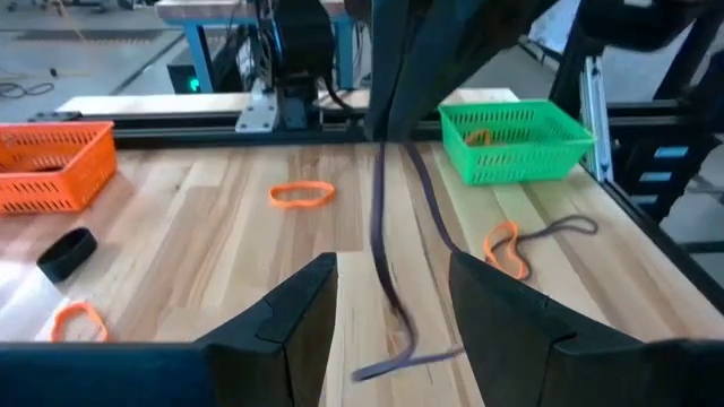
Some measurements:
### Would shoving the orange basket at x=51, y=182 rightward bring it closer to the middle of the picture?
yes

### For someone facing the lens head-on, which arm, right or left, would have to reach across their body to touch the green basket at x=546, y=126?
right

